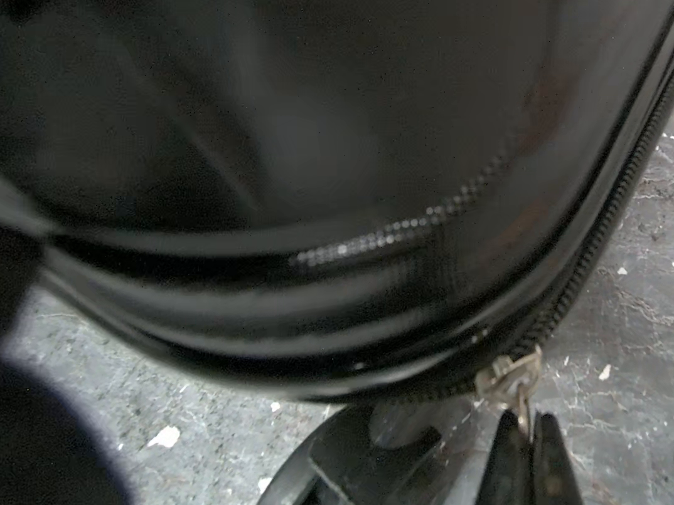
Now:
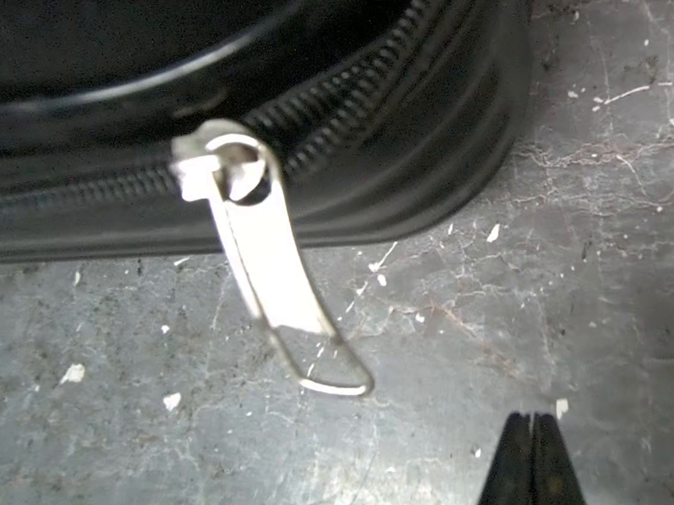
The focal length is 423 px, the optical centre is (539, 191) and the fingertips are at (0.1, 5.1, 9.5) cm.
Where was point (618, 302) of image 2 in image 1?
out of view
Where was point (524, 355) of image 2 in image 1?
[629, 496]
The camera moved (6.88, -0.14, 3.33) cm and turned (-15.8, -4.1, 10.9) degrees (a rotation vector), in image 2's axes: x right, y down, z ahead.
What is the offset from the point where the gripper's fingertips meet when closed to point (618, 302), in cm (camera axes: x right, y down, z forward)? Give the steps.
In image 1: out of view, so can't triangulate
Estimated depth ≈ 14.8 cm
Right of the camera ≈ 2.8 cm
Down from the camera ≈ 3.7 cm
Offset = (right, down, depth) - fingertips = (2.8, 3.7, 14.8) - (0.1, 5.1, 9.5) = (2.7, -1.4, 5.3) cm
Between the fingers? no
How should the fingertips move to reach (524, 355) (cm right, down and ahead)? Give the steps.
In image 1: (629, 496)
Lens distortion: small
Without the rotation = (629, 496) rotated by (15.8, 4.1, -10.9) degrees = (687, 328)
Disparity in x = 687 - 524 = 163 px
Pixels from centre = 687 - 539 = 148 px
Depth = (focal length * move right - pixels from centre * move ahead) / disparity = (423 * 6.88 - 148 * 3.33) / 163 = (2910.24 - 492.84) / 163 = 2417.4 / 163 = 14.8 cm
Right of the camera ≈ -0.5 cm
Down from the camera ≈ 5.4 cm
Offset = (right, down, depth) - fingertips = (-0.5, 5.4, 14.8) - (0.1, 5.1, 9.5) = (-0.6, 0.3, 5.3) cm
Between the fingers? no
